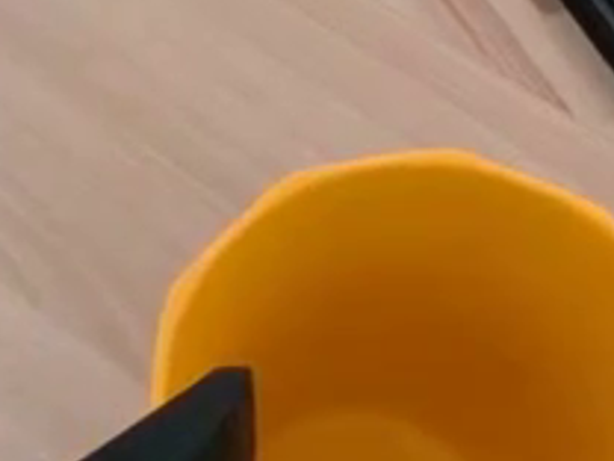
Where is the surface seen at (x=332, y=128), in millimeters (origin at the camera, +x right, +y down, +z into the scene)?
(8, -30, 290)

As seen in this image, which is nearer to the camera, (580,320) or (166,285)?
(580,320)

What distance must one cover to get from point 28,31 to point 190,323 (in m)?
0.178

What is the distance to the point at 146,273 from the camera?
25.8 cm

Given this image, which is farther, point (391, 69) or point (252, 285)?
point (391, 69)

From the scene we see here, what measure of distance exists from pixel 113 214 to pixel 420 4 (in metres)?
0.305

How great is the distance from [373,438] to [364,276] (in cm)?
6.2

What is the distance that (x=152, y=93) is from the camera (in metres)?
0.288

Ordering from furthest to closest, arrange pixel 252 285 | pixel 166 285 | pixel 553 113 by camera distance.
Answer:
pixel 553 113 → pixel 166 285 → pixel 252 285

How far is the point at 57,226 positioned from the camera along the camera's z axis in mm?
262

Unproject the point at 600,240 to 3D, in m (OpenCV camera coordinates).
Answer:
(0.050, 0.002, 0.161)

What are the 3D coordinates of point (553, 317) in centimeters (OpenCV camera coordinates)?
(4.6, 1.6, 17.6)

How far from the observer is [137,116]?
283 mm

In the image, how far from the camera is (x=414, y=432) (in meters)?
0.226

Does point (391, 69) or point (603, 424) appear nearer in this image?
point (603, 424)

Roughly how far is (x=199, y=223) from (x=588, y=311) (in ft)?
0.420

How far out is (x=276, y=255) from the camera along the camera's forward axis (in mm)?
159

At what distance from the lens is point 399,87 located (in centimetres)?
30.2

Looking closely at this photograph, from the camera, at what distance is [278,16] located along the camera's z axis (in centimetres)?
31.0

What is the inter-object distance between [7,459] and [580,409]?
13.1cm

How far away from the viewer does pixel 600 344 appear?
170 millimetres

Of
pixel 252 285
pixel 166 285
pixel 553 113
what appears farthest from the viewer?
pixel 553 113

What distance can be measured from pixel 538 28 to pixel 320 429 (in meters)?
0.363
